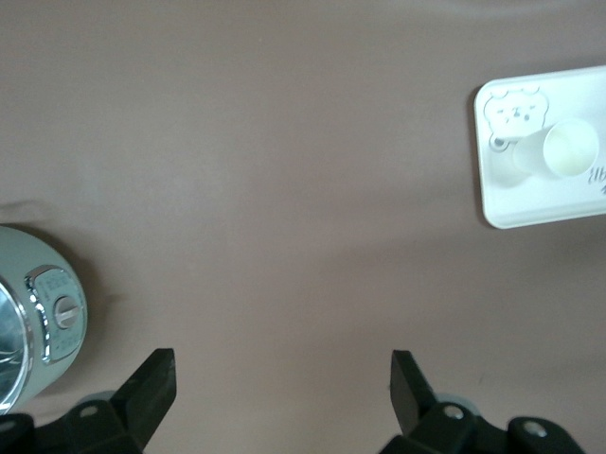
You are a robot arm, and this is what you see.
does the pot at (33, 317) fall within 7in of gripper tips nope
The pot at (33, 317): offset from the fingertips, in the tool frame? left 11.9in, down 2.3in and forward 9.8in
